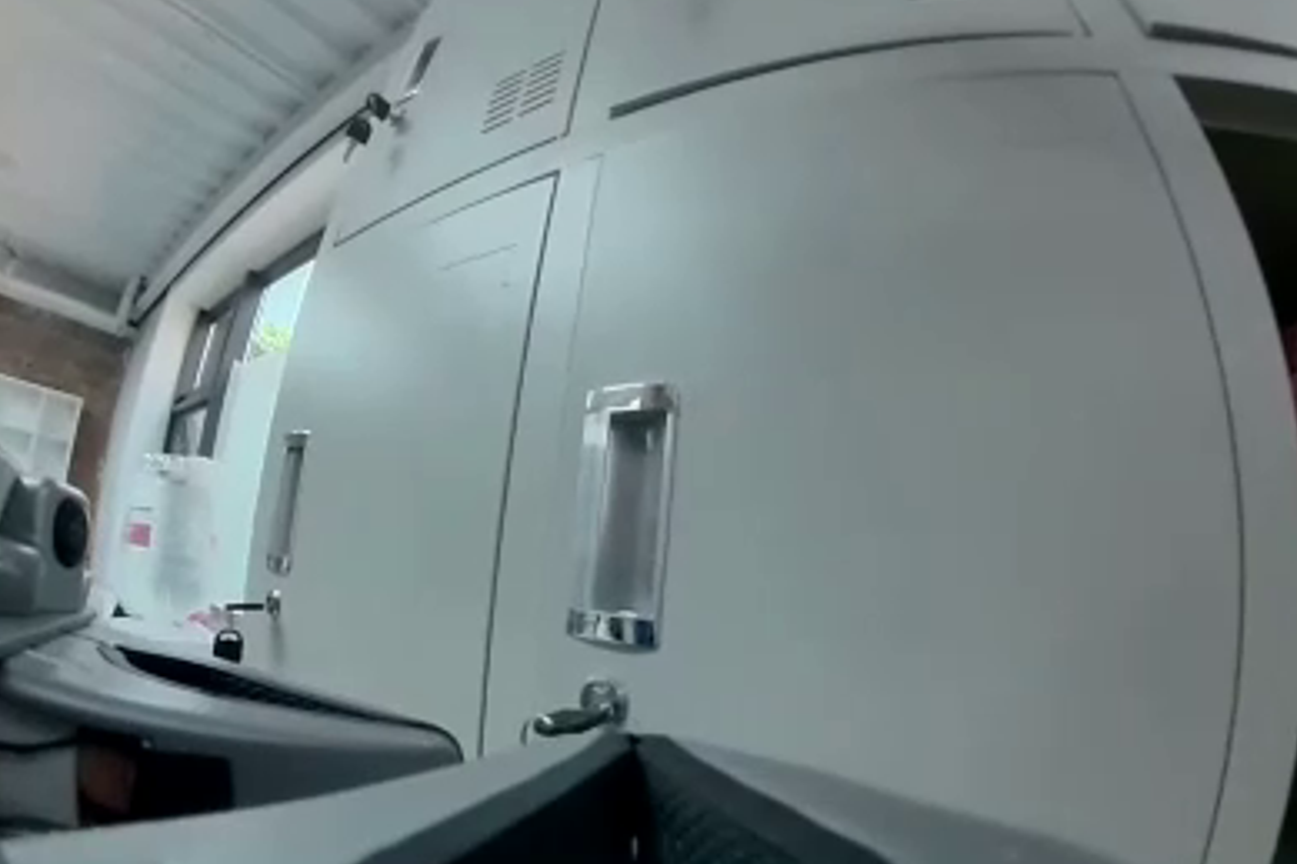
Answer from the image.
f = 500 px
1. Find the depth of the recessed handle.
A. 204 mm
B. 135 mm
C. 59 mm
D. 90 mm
A
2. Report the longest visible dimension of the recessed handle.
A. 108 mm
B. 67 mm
A
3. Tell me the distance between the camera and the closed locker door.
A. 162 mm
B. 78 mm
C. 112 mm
A
